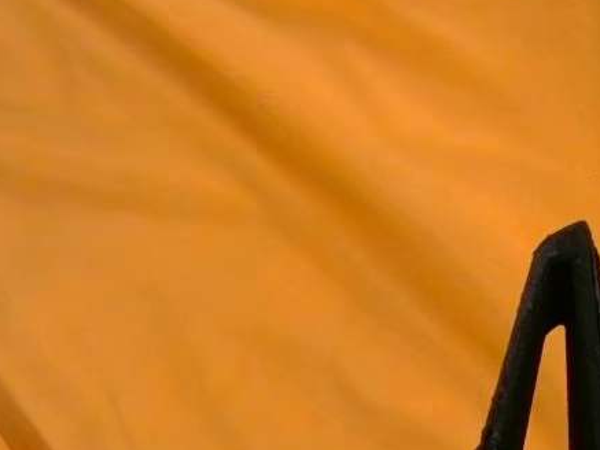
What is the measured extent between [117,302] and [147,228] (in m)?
0.025

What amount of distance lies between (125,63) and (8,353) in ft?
0.333

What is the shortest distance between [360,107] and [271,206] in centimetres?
4.1

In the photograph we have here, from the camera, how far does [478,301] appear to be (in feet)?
0.791

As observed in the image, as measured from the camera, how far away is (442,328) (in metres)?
0.247

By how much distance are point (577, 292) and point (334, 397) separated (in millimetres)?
167

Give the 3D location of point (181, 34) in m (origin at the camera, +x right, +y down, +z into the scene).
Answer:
(-0.035, -0.059, 0.301)

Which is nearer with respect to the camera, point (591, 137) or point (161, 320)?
point (591, 137)

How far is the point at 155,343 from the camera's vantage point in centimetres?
29.5

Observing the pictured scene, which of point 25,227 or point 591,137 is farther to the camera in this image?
point 25,227

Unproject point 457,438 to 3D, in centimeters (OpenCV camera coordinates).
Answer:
(4.4, 6.0, 24.5)

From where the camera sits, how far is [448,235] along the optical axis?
24.8 centimetres

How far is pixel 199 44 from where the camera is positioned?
297 mm

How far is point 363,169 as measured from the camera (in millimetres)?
265

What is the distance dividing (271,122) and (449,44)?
62 mm

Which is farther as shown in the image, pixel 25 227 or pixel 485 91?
pixel 25 227

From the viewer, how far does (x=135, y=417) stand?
11.58 inches

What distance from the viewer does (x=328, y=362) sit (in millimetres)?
267

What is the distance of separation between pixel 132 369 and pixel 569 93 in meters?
0.160

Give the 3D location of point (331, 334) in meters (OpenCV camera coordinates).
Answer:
(0.010, 0.032, 0.267)

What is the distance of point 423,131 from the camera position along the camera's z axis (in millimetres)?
255
